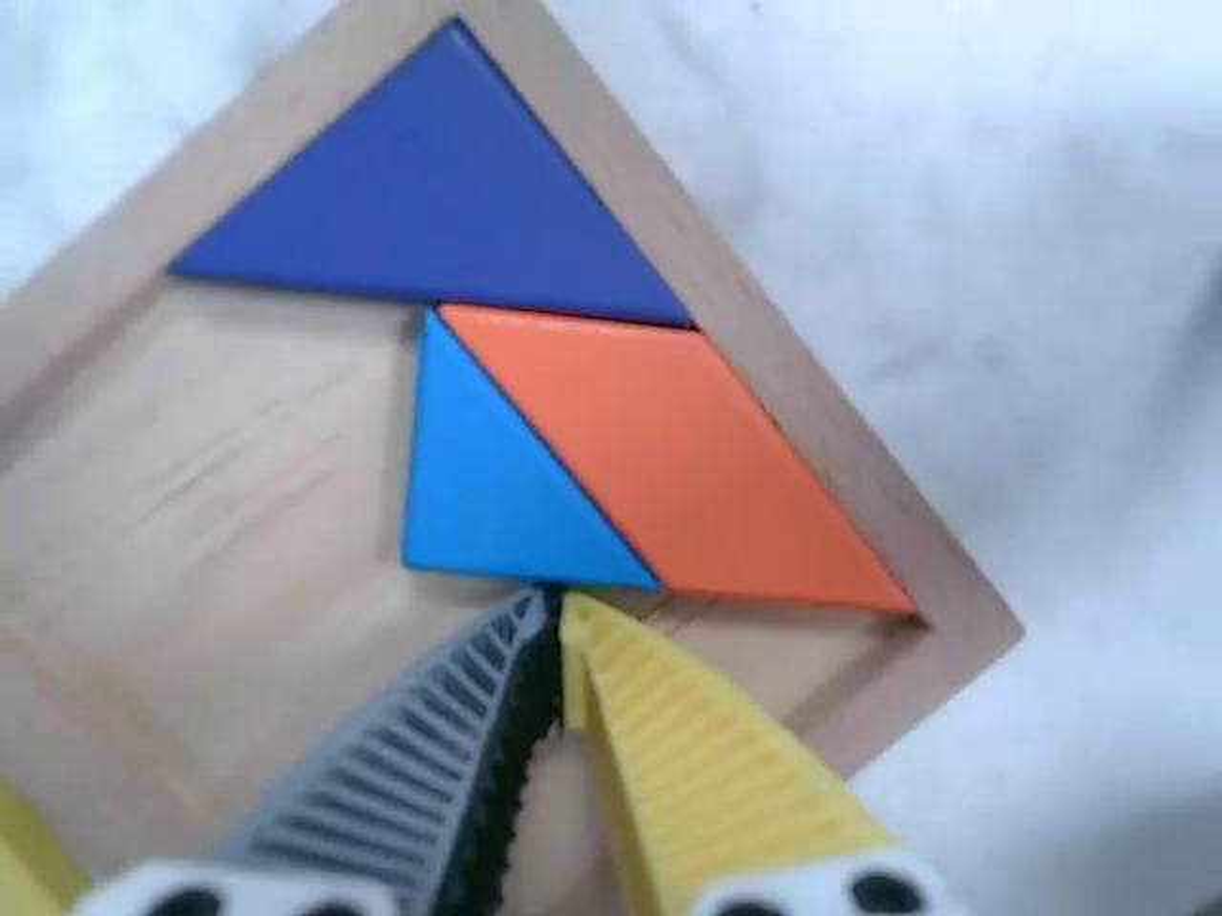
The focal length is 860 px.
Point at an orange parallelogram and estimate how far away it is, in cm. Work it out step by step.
Pixel: (676, 458)
Opposite edges: (606, 516), (753, 395)
Size in pixels = √((753 - 606)² + (516 - 395)²) = 190 px
Actual size ≈ 2.5 cm
Distance from the camera = focal length × actual size / size in pixels = 860 × 2.5 / 190 = 11.3 cm
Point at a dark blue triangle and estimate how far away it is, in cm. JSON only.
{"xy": [442, 203], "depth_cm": 10.8}
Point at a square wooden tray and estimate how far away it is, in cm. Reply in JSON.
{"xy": [791, 382], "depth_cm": 11.3}
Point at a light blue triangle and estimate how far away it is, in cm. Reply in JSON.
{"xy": [478, 489], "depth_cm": 11.2}
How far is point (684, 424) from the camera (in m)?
0.112
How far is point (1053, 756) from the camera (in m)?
0.130
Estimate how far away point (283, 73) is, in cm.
10.6
